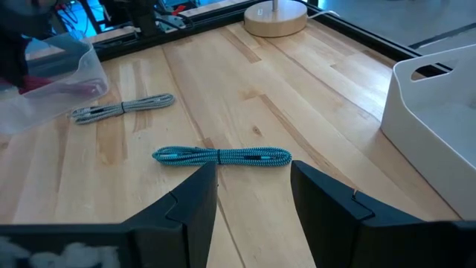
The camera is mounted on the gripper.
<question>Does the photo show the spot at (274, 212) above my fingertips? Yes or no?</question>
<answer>no</answer>
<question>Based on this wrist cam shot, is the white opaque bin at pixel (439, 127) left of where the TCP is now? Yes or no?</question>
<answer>no</answer>
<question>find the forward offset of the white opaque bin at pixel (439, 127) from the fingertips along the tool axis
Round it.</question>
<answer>0.18 meters</answer>
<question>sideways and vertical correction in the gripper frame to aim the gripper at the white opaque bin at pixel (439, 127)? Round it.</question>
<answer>right 0.24 meters; down 0.04 meters</answer>
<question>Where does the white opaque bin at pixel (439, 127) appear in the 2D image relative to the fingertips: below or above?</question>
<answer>above</answer>
